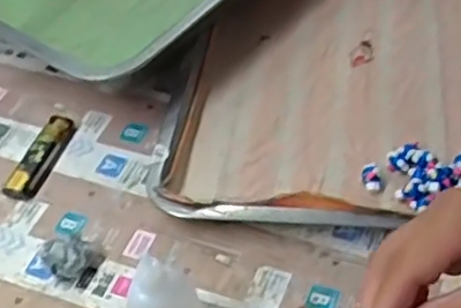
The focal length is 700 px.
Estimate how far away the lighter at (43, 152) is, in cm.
54.9
